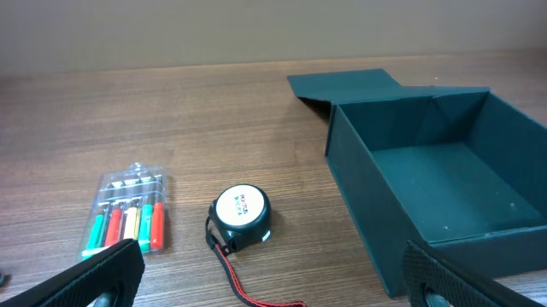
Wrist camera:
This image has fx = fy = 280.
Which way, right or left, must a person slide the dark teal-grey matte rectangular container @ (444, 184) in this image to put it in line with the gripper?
left
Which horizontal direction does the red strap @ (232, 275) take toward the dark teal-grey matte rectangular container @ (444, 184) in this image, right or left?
right
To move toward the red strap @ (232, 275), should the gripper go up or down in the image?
down
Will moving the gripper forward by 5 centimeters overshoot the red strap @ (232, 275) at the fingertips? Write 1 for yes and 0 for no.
0
